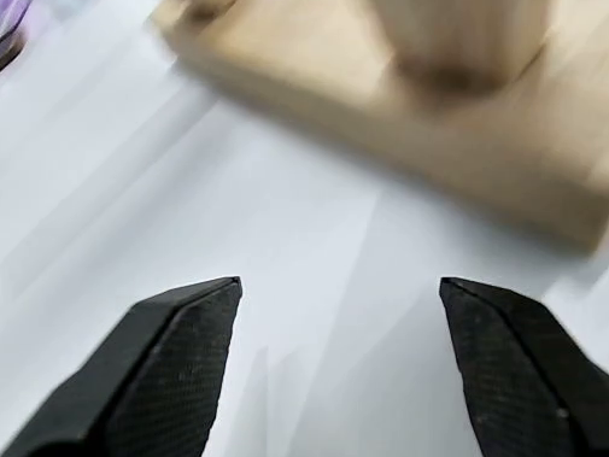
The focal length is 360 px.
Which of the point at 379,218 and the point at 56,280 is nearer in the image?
the point at 379,218

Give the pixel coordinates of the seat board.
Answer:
[461, 153]

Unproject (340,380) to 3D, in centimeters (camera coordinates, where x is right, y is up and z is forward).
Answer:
(1.1, -4.5, 10.4)

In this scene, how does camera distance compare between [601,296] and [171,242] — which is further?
[171,242]

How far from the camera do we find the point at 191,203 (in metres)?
0.19

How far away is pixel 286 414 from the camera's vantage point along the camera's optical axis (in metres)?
0.11

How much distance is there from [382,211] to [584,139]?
61 millimetres

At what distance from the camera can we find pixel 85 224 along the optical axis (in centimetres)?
21.9

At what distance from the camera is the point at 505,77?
0.357 feet

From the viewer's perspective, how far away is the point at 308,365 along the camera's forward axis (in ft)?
0.37

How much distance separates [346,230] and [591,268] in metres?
0.07

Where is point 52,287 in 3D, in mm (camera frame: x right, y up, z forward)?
(-131, -32, 201)

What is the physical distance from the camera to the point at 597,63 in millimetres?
100

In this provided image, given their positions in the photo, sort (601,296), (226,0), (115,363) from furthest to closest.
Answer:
1. (226,0)
2. (601,296)
3. (115,363)

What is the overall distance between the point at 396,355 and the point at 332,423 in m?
0.03

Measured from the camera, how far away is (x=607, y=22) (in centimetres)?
10.7

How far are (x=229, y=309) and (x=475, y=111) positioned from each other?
0.09 m

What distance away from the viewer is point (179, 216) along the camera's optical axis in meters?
0.18
